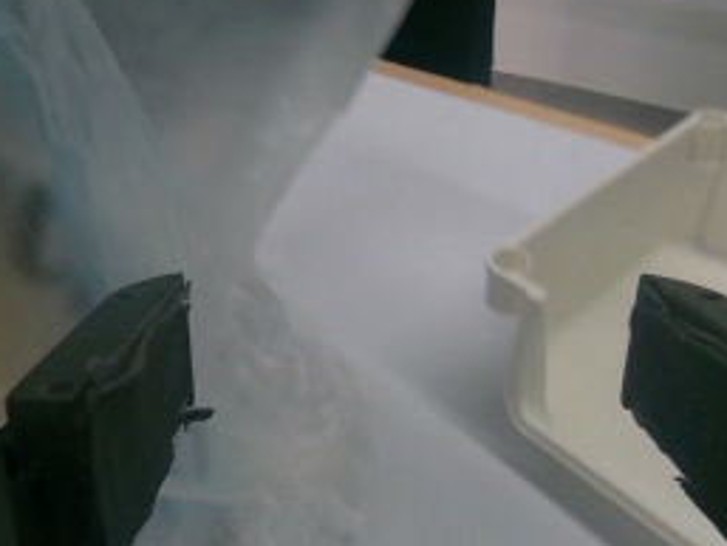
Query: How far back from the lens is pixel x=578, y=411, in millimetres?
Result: 298 millimetres
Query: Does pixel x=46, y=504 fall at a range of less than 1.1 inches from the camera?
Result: No
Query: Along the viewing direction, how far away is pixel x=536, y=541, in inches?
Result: 10.1 inches
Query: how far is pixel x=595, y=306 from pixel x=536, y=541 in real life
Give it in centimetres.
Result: 14.1 centimetres
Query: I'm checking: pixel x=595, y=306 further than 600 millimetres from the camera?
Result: No
